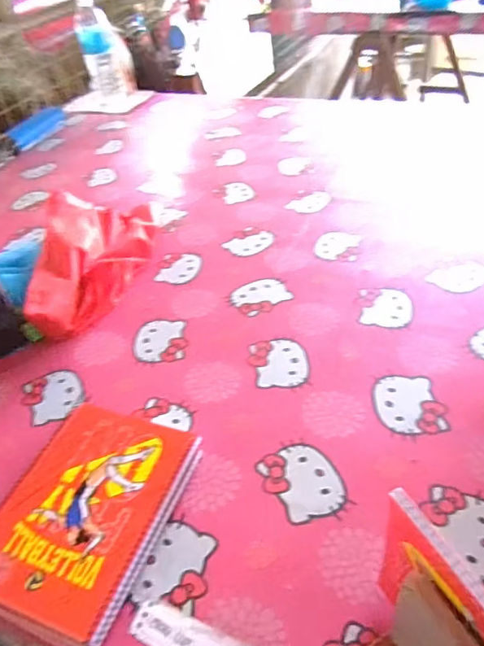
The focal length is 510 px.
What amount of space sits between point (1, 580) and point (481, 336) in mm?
566

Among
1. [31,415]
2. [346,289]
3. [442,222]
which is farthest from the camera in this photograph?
[442,222]

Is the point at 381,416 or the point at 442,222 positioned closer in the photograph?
the point at 381,416

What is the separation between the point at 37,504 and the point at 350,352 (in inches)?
14.82

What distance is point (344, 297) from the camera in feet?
2.272

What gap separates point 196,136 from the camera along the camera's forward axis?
1172mm

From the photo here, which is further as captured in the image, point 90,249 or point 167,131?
point 167,131

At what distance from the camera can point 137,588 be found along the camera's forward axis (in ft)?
1.460

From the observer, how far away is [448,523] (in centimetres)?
45.2

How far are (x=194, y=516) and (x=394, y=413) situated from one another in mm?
234

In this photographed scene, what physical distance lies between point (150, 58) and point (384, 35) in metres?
1.023

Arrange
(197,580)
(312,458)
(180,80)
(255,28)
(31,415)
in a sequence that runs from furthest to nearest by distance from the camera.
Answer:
(255,28)
(180,80)
(31,415)
(312,458)
(197,580)

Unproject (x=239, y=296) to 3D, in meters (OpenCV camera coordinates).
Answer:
(-0.003, -0.038, 0.720)

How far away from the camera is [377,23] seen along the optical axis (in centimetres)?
197.0

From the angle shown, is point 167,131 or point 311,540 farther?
point 167,131

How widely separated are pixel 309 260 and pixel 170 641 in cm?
52.0

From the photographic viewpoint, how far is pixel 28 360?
0.671 metres

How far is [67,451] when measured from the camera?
532 millimetres

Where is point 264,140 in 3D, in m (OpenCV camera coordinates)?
(0.050, -0.400, 1.100)

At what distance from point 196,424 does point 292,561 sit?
0.180 m

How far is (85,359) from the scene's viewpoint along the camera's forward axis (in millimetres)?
663

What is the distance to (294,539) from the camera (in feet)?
1.518

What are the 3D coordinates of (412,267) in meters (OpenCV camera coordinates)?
(0.245, -0.080, 0.721)
